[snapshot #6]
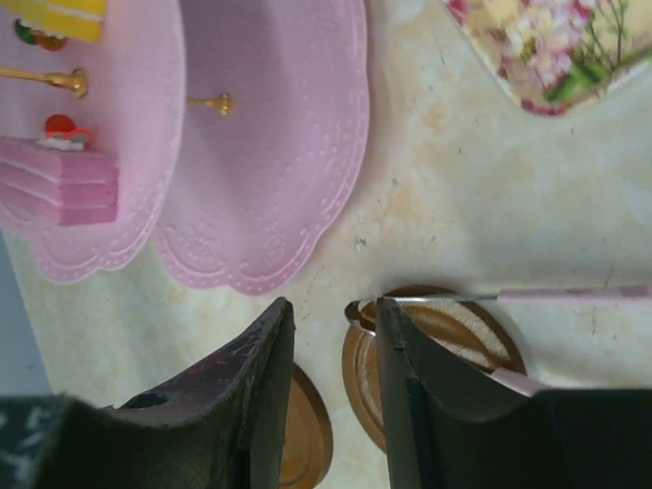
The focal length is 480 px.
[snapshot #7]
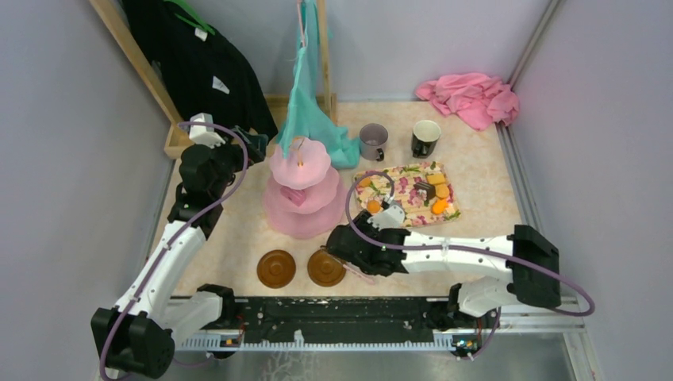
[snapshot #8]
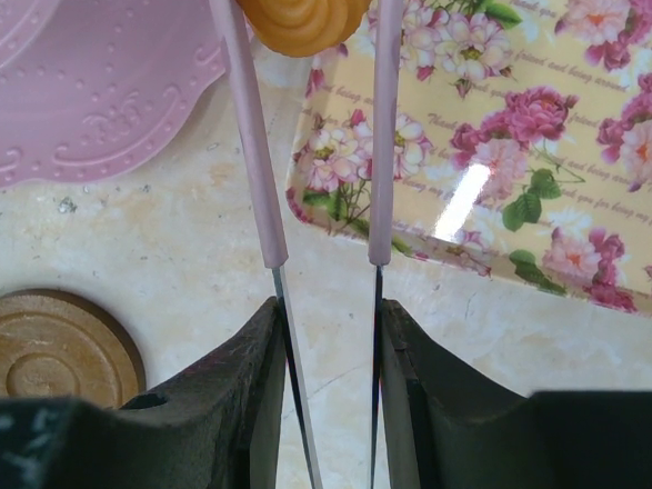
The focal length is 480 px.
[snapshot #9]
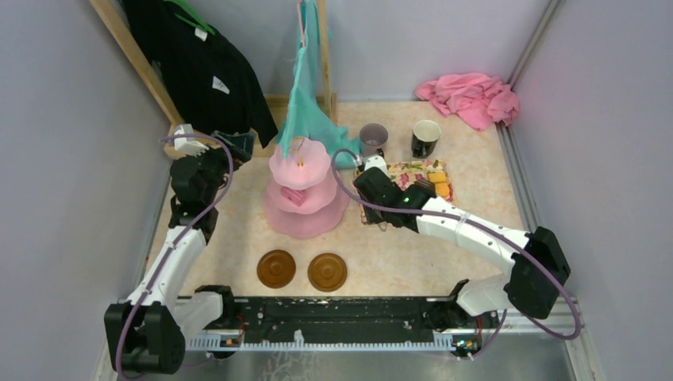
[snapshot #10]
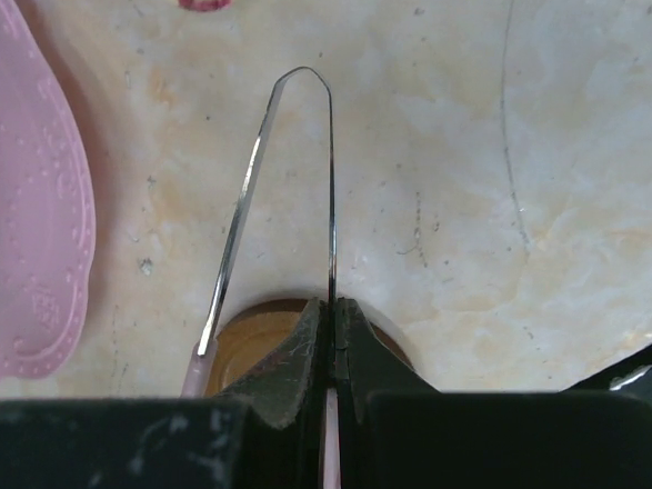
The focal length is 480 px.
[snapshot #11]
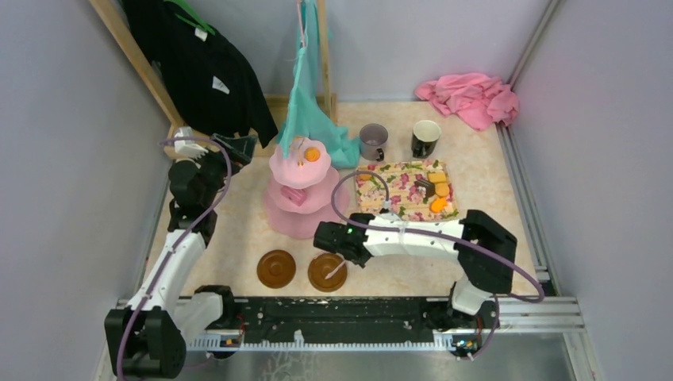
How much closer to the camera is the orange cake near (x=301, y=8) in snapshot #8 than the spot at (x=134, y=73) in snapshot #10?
7.3 centimetres
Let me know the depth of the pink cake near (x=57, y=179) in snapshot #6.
22.4 centimetres
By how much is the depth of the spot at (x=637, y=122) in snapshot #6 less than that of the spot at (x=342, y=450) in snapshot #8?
9.9 centimetres
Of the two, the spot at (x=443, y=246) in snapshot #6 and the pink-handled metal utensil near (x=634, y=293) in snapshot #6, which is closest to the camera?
The pink-handled metal utensil near (x=634, y=293) in snapshot #6
